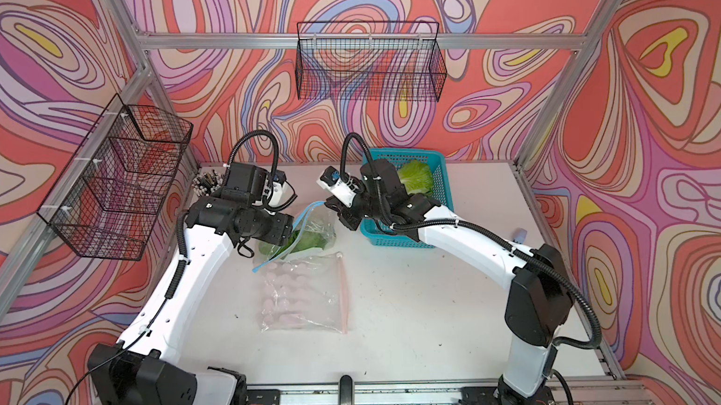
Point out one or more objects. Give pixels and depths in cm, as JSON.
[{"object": "black silver centre bracket", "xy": [345, 382], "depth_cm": 73.2}]
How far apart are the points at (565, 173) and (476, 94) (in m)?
0.36
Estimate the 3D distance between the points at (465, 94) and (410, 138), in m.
0.23
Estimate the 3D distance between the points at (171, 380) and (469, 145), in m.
1.12
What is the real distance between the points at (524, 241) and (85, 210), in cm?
110.9
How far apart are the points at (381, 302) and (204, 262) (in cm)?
56.1
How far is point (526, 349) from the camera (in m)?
0.56
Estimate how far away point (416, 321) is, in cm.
87.2
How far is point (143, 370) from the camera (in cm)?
38.3
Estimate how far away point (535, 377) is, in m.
0.59
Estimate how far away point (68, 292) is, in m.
0.70
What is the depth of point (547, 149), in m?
1.12
